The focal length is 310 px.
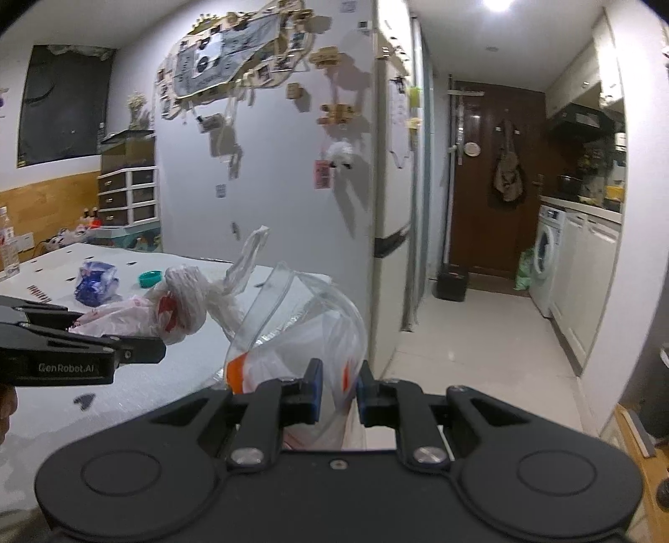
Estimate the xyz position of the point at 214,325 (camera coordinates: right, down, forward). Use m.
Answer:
(-0.161, 0.044, 0.368)

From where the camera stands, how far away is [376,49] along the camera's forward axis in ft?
2.67

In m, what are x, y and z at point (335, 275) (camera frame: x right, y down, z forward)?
(-0.024, -0.056, 1.148)

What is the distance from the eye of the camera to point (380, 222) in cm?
105.4

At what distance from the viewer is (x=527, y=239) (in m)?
2.61

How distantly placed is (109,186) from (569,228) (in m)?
2.75

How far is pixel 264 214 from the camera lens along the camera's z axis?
1177mm

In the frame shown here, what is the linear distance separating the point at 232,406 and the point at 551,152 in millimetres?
3272

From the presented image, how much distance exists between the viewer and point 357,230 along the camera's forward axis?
3.491ft

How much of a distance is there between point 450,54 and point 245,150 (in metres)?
1.89

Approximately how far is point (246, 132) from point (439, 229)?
2.02 m

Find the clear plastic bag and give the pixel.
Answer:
(293, 334)

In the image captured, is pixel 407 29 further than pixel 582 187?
No

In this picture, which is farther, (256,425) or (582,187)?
(582,187)

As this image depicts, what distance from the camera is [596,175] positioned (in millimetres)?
1863

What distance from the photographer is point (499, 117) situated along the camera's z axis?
92.62 inches

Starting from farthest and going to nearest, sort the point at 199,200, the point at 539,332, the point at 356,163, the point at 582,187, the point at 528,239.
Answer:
the point at 528,239, the point at 582,187, the point at 539,332, the point at 199,200, the point at 356,163

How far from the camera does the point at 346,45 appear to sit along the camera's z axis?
833 millimetres
